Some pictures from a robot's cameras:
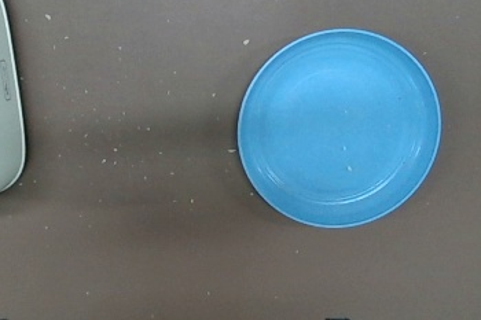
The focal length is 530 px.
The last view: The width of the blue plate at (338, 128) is 20.1 centimetres.
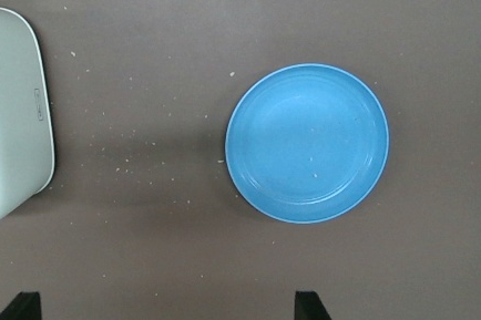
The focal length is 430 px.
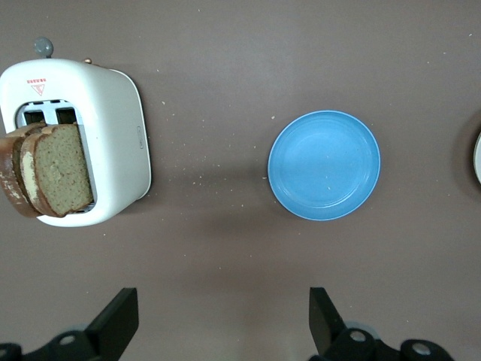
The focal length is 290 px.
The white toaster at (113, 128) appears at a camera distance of 39.9 centimetres.
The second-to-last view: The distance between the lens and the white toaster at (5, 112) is 41.3 centimetres.
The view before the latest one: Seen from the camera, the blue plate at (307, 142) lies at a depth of 53.9 centimetres.
